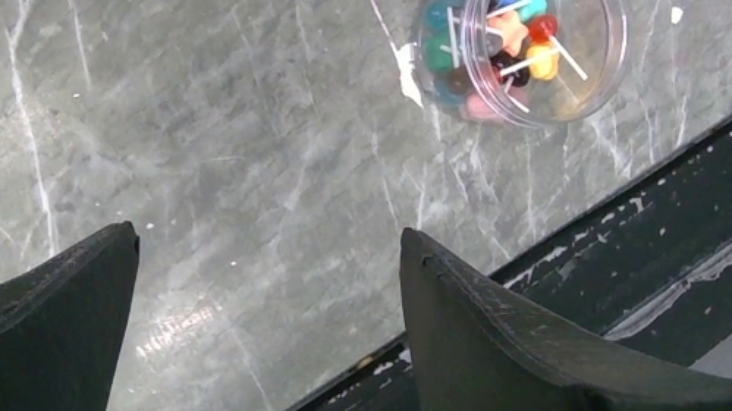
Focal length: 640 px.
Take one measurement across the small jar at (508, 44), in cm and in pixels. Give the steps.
True size ≈ 9.7 cm
Endpoints: (417, 67), (625, 15)
Apparent size = √((625 - 417)² + (67 - 15)²) = 214 px
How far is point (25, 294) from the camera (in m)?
0.10
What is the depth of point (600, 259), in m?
0.37
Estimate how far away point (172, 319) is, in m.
0.30
